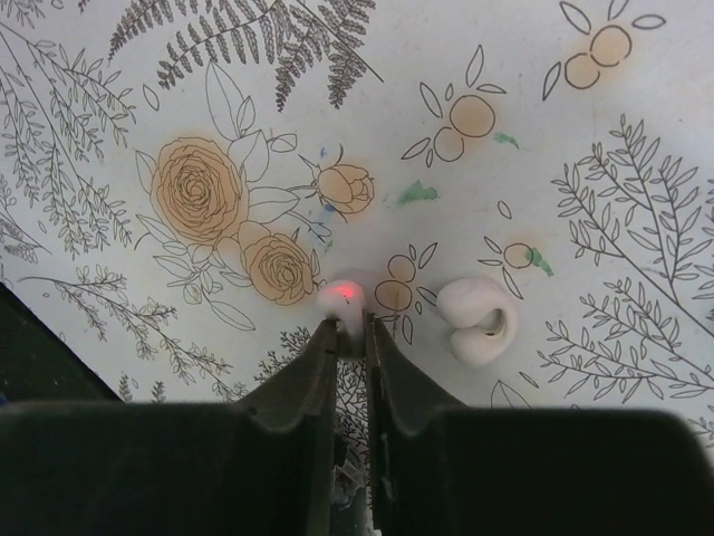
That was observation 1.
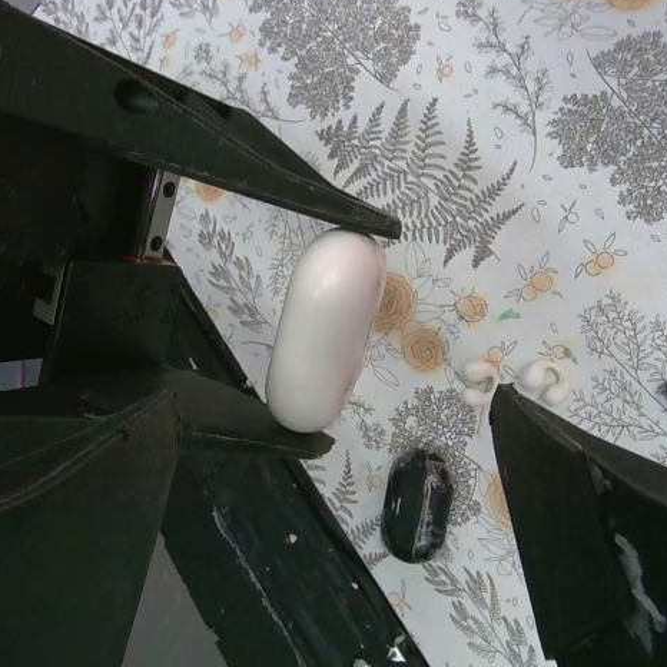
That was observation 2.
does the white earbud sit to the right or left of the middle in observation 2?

right

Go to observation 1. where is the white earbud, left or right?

right

